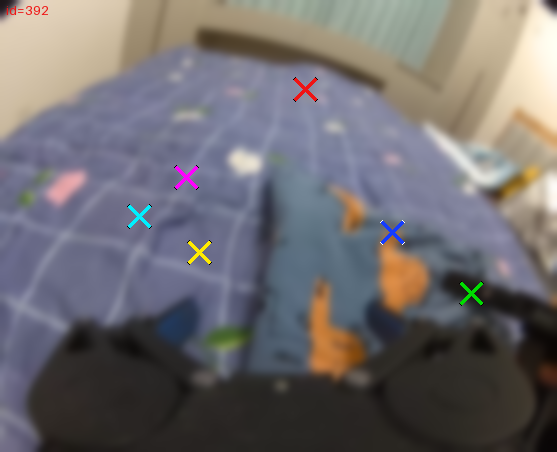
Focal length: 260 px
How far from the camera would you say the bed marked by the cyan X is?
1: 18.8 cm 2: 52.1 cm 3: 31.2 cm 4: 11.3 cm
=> 1
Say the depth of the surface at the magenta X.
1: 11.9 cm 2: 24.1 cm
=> 2
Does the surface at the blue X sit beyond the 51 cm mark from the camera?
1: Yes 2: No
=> 2
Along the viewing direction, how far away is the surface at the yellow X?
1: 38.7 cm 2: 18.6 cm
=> 2
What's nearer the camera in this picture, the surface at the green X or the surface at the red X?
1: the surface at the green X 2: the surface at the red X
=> 1
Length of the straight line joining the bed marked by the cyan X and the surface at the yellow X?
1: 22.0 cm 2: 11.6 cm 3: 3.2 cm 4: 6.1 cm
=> 4
